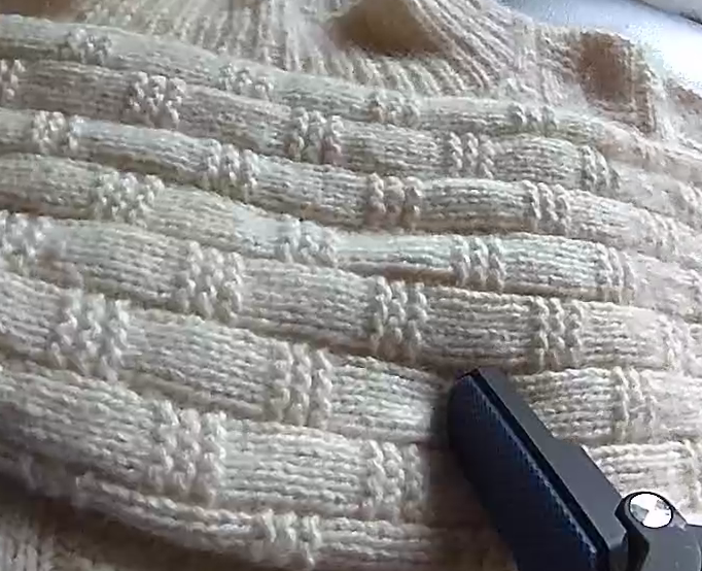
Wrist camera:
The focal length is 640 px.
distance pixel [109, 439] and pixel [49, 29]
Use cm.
About 9.8 cm
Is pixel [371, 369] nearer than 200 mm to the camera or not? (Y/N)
Y
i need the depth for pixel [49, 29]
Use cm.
About 12.7 cm
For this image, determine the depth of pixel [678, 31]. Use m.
About 0.281 m
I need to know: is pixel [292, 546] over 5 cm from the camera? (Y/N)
Y
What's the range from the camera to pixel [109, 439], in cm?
About 9.1 cm
